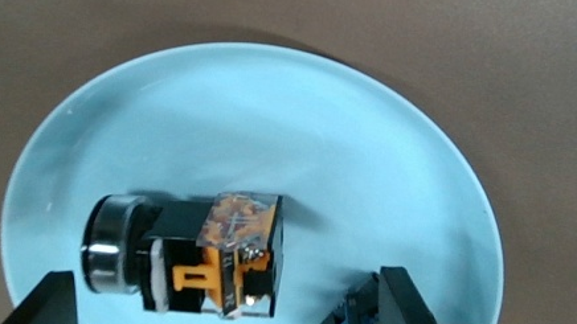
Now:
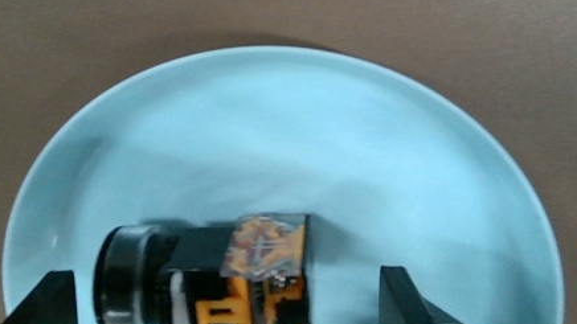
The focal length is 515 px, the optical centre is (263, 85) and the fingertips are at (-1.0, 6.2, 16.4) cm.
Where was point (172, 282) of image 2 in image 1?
[153, 248]
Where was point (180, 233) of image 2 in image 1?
[164, 204]
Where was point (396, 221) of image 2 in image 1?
[359, 206]
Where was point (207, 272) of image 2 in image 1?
[185, 241]
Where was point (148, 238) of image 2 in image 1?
[134, 207]
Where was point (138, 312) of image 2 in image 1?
[121, 272]
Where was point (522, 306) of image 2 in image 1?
[468, 290]
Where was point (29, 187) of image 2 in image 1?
[30, 154]
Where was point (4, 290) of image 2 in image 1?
[3, 244]
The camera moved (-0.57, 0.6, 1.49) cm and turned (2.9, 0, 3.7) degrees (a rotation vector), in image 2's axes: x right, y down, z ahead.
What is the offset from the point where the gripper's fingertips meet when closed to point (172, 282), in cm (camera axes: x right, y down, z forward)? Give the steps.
Same point in image 1: (153, 248)
Lens distortion: small
Corrected for the turn = (153, 248) rotated by (-2.9, 0, -3.7) degrees = (163, 284)
Parallax in x = 163 − 172 = -9 px, too small to triangulate
Estimated depth ≈ 14.6 cm
Right of the camera = (x − centre x) × depth / focal length = (172 − 263) × 14.6 / 515 = -2.6 cm
Down from the camera = (y − centre y) × depth / focal length = (282 − 85) × 14.6 / 515 = 5.6 cm
Offset = (right, down, depth) − fingertips = (-2.6, 5.6, 14.6) − (-1.0, 6.2, 16.4) = (-1.6, -0.6, -1.8) cm
Between the fingers? yes
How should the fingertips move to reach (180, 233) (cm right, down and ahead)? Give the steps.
Same point in image 1: (164, 204)
Lens distortion: small
Corrected for the turn = (164, 204) rotated by (-2.9, 0, -3.7) degrees = (172, 238)
Parallax in x = 172 − 180 = -8 px, too small to triangulate
Estimated depth ≈ 17.0 cm
Right of the camera = (x − centre x) × depth / focal length = (180 − 263) × 17.0 / 515 = -2.7 cm
Down from the camera = (y − centre y) × depth / focal length = (233 − 85) × 17.0 / 515 = 4.9 cm
Offset = (right, down, depth) − fingertips = (-2.7, 4.9, 17.0) − (-1.0, 6.2, 16.4) = (-1.7, -1.3, 0.6) cm
Between the fingers? maybe
